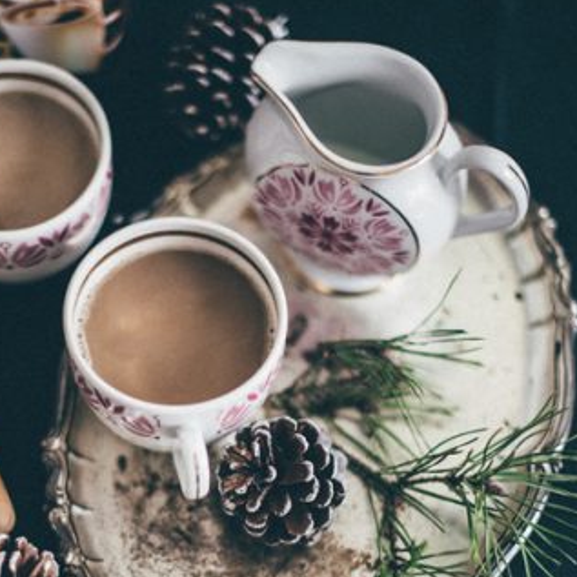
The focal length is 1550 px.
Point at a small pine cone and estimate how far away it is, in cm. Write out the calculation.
Location: (217, 70)
Edges: (192, 137), (242, 6)
Span in pixels = √((242 − 192)² + (137 − 6)²) = 140 px
Actual span ≈ 6.0 cm
Depth = focal length × actual span / span in pixels = 1550 × 6.0 / 140 = 66.4 cm
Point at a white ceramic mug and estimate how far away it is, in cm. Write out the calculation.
Location: (173, 417)
Edges: (170, 217), (188, 497)
Span in pixels = √((188 − 170)² + (497 − 217)²) = 281 px
Actual span ≈ 10.9 cm
Depth = focal length × actual span / span in pixels = 1550 × 10.9 / 281 = 60.1 cm
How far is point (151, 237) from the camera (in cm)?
62.2
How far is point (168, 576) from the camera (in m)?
0.63
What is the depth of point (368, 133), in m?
0.64
